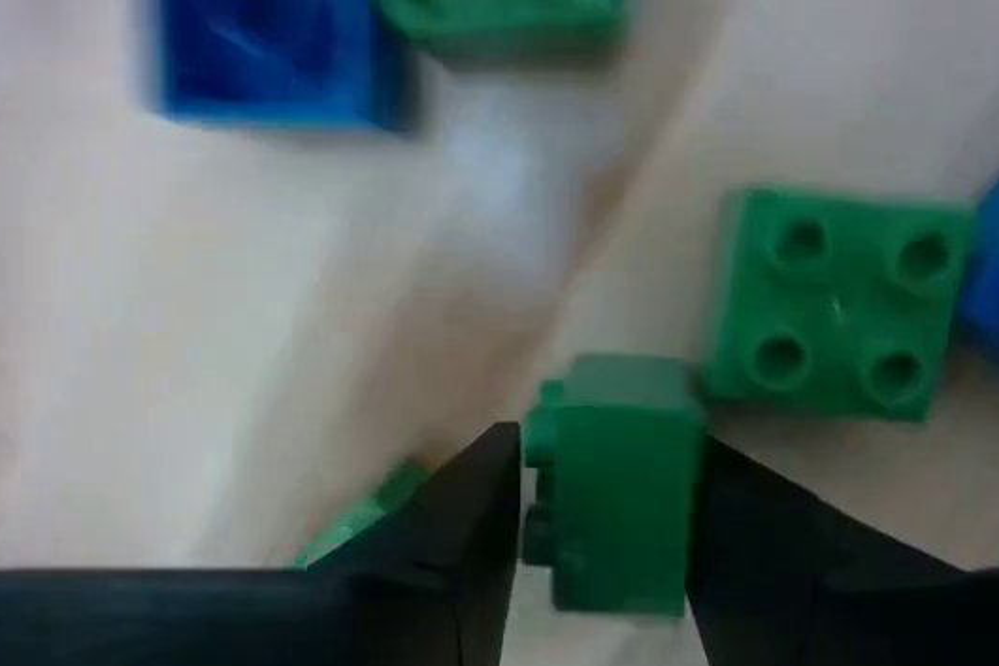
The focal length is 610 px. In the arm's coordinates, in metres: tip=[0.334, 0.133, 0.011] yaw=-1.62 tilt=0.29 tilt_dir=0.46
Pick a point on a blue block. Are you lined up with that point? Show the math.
Blue block: pixel (266, 63)
Where the gripper would land: (594, 451)
Offset right in the image ≈ -0.046 m
Offset up in the image ≈ 0.062 m
Image right, in the arm's axes = (cos(yaw), sin(yaw)) = (cos(-1.62), sin(-1.62)) = (-0.049, -0.999)
Image up, in the arm's axes = (-sin(yaw), cos(yaw)) = (0.999, -0.049)
Move = offset right · image right + offset up · image up = -0.046 · (-0.049, -0.999) + 0.062 · (0.999, -0.049) = (0.064, 0.043) m
New position = tip + move = (0.334, 0.133) + (0.064, 0.043) = (0.398, 0.176) m
Length of the move = √(0.064² + 0.043²) = 0.077 m
Lined up (within 0.02 m)? 0.077 ≥ 0.02, so no
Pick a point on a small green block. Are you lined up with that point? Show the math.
Small green block: pixel (556, 40)
Where the gripper would land: (594, 451)
Offset right in the image ≈ -0.005 m
Offset up in the image ≈ 0.067 m
Image right, in the arm's axes = (cos(yaw), sin(yaw)) = (cos(-1.62), sin(-1.62)) = (-0.049, -0.999)
Image up, in the arm's axes = (-sin(yaw), cos(yaw)) = (0.999, -0.049)
Move = offset right · image right + offset up · image up = -0.005 · (-0.049, -0.999) + 0.067 · (0.999, -0.049) = (0.067, 0.002) m
New position = tip + move = (0.334, 0.133) + (0.067, 0.002) = (0.401, 0.135) m
Length of the move = √(0.067² + 0.002²) = 0.067 m
Lined up (within 0.02 m)? 0.067 ≥ 0.02, so no
